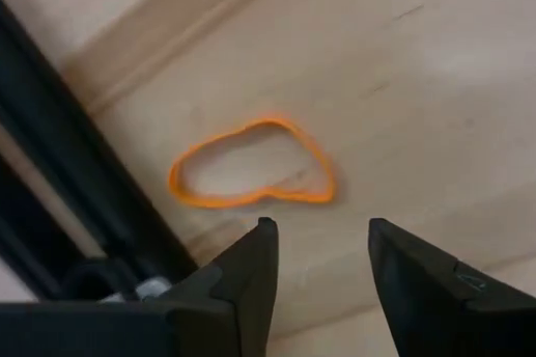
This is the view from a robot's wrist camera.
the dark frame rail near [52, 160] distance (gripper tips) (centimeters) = 11.3
